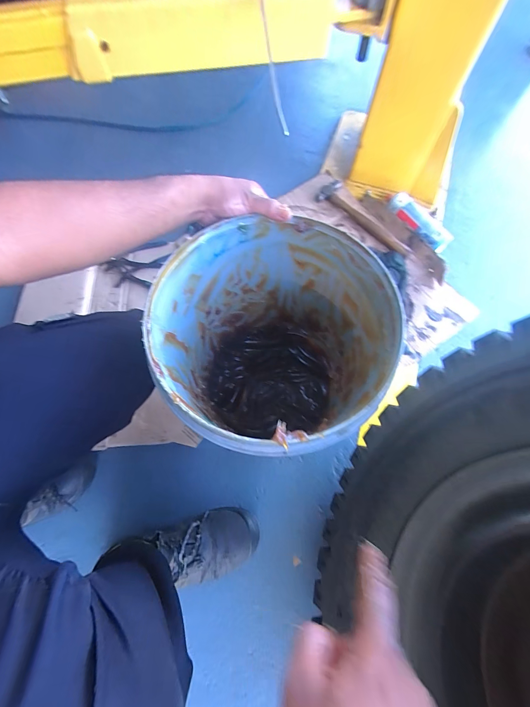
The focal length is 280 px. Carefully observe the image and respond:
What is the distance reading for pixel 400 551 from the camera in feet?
1.22

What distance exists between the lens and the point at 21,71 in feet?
2.14

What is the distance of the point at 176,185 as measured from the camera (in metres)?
0.35

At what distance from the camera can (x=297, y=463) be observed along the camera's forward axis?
1.999 ft

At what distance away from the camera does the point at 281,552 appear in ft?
1.79

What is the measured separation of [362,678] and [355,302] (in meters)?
0.39

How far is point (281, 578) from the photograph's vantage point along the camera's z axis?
0.53 m

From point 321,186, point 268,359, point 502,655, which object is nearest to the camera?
point 502,655

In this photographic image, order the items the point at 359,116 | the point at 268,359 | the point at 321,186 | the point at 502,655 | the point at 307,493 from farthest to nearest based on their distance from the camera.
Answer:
1. the point at 359,116
2. the point at 321,186
3. the point at 268,359
4. the point at 307,493
5. the point at 502,655

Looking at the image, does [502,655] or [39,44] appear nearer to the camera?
[502,655]

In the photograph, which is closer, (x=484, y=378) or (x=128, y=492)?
(x=484, y=378)

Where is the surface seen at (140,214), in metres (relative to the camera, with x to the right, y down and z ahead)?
(-0.147, -0.165, 0.332)

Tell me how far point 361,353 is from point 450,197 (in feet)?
2.99

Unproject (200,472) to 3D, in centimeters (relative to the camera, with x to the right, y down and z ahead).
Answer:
(-14.4, 26.3, 62.3)

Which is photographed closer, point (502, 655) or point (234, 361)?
point (502, 655)

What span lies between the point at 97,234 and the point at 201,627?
0.67 m

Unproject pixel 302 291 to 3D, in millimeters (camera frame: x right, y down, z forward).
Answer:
(69, -114, 516)

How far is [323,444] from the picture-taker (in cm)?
29.7

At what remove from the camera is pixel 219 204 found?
14.60 inches

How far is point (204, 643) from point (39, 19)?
4.086 feet

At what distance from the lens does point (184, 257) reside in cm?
37.1

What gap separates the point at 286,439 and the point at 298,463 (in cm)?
37.5

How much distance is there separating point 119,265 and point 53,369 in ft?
1.54
